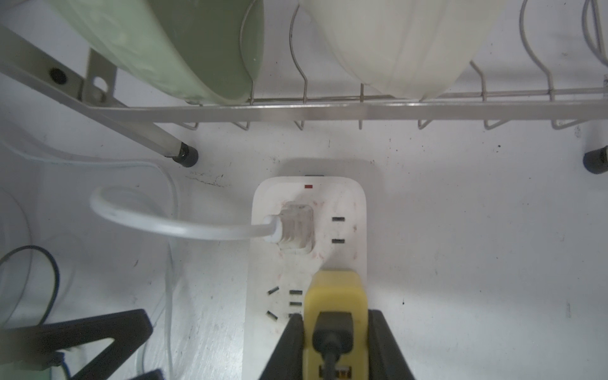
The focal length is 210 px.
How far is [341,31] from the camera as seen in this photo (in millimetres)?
76

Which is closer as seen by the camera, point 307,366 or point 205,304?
point 307,366

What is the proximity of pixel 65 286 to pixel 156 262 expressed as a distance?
80mm

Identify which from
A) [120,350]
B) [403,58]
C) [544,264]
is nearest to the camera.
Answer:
[403,58]

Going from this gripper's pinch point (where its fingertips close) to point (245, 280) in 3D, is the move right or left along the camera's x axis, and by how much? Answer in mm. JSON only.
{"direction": "left", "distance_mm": 56}

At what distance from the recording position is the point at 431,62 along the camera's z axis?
2.88 inches

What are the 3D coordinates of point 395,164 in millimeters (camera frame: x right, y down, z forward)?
(67, -23, 168)

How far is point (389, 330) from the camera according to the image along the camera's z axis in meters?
0.074

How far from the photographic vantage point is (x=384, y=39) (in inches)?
2.80

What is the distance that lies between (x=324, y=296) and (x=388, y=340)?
0.94 inches

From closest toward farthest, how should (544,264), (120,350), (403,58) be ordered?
1. (403,58)
2. (120,350)
3. (544,264)

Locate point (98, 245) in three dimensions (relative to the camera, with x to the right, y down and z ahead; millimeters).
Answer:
(-180, 40, 179)

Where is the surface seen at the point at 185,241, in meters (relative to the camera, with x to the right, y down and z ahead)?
(-0.102, 0.035, 0.173)

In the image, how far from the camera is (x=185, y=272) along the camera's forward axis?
0.556ft

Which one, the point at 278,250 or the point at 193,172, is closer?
the point at 278,250

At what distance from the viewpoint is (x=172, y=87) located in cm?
9.0

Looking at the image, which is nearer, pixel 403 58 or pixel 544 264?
pixel 403 58

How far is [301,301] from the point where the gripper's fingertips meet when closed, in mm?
36

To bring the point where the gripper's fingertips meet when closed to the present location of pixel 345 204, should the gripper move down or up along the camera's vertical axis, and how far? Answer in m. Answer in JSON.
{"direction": "up", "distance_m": 0.046}

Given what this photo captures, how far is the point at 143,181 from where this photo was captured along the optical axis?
184 mm

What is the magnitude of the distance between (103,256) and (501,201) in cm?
31.9

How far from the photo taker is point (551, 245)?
5.95 inches

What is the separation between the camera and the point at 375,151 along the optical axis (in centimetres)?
17.0

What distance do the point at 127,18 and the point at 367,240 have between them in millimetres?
161

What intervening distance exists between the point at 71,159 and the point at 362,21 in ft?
0.867

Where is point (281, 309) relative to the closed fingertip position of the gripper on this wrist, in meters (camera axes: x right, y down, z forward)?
(-0.023, 0.014, 0.034)

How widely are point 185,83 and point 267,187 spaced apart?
0.072 metres
